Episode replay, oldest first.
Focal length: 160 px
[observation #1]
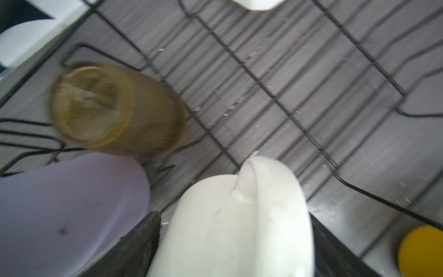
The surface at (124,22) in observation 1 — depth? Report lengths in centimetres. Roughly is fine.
20

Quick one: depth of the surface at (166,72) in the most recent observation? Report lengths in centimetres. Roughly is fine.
20

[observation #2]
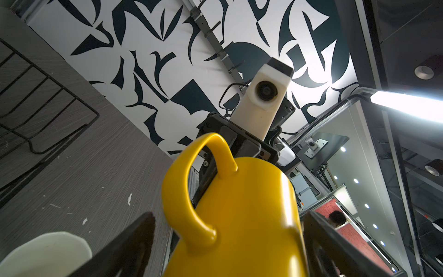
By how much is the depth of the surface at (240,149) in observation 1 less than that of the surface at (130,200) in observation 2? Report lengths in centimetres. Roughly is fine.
23

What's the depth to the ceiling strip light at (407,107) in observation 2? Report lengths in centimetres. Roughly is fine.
57

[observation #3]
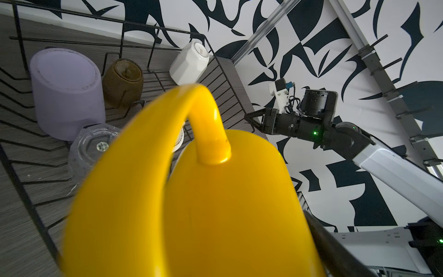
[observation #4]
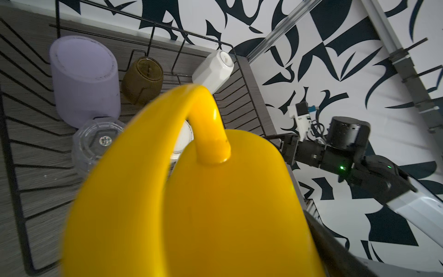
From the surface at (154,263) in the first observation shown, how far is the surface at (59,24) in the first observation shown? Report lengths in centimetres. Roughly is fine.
31

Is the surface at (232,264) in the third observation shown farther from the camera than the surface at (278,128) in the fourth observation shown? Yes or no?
no

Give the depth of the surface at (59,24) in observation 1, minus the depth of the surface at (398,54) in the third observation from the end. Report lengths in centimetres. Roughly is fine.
-157

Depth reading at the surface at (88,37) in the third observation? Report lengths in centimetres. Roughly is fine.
37

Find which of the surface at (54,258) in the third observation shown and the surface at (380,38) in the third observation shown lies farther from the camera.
surface at (380,38) in the third observation shown

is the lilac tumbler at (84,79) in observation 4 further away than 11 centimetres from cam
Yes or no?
yes

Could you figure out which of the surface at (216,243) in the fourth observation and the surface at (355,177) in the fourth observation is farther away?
surface at (355,177) in the fourth observation

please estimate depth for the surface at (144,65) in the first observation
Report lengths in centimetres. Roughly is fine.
20

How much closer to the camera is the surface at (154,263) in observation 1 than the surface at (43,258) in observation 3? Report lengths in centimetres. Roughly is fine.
15

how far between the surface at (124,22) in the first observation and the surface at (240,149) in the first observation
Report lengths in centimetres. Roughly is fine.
22

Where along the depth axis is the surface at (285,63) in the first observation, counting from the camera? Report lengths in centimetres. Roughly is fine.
19

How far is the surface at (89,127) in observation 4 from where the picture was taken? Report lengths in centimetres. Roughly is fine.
20

